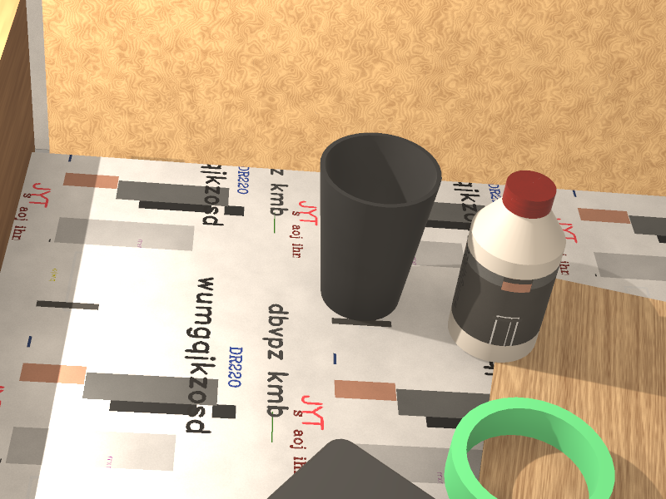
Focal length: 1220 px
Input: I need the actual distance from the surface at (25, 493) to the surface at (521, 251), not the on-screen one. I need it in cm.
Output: 31.4
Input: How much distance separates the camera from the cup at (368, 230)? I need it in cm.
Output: 73.5
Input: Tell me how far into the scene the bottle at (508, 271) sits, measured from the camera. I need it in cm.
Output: 73.0
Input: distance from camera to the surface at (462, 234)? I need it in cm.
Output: 87.5
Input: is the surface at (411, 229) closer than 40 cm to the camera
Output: no
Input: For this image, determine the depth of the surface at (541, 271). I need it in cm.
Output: 73.2
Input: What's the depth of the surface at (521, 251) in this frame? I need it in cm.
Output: 72.4
